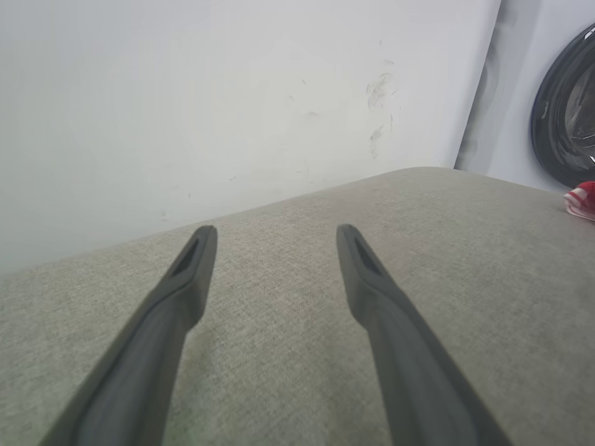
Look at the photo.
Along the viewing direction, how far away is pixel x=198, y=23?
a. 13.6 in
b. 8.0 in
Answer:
a
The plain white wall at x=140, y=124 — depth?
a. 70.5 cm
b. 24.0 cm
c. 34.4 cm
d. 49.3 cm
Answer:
c
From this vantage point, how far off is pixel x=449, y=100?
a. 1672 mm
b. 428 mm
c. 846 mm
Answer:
c
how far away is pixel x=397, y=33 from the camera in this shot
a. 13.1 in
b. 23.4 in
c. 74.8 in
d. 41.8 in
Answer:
b
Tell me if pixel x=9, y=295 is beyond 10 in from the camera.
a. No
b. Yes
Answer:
a
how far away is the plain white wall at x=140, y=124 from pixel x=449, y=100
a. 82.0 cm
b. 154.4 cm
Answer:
a
